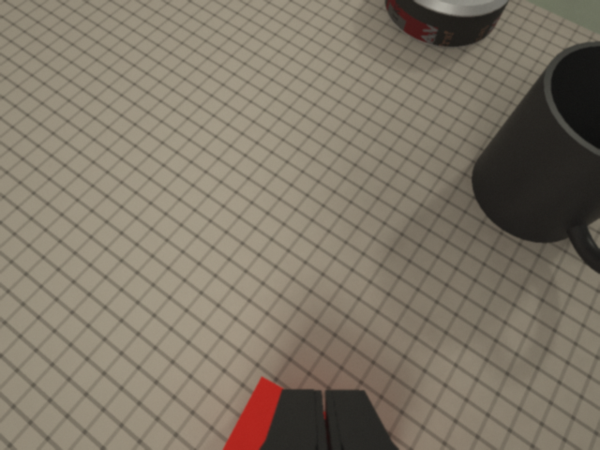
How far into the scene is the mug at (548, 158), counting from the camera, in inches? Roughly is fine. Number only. 8
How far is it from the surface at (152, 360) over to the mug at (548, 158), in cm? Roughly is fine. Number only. 21
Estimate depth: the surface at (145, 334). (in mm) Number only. 219
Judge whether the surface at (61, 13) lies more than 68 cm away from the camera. No.
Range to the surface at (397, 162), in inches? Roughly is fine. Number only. 11
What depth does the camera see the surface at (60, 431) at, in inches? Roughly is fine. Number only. 8
